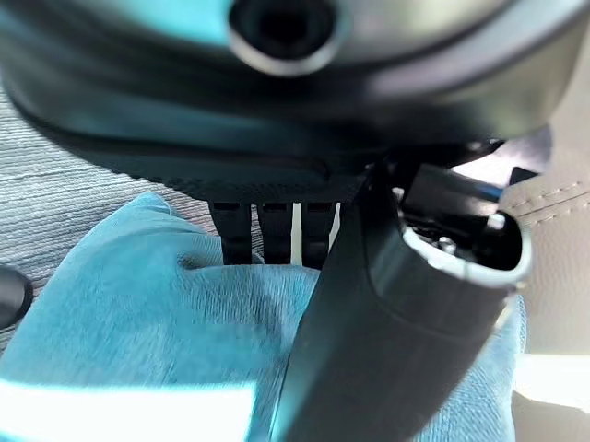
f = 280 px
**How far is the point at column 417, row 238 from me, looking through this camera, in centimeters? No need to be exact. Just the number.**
6

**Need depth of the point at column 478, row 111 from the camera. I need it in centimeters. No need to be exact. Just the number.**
5

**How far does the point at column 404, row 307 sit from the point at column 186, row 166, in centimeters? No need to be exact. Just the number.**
6

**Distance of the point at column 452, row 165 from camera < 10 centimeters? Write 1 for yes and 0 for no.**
1

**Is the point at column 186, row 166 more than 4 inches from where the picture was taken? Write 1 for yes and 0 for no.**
0

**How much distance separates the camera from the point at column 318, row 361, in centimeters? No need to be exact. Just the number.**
9

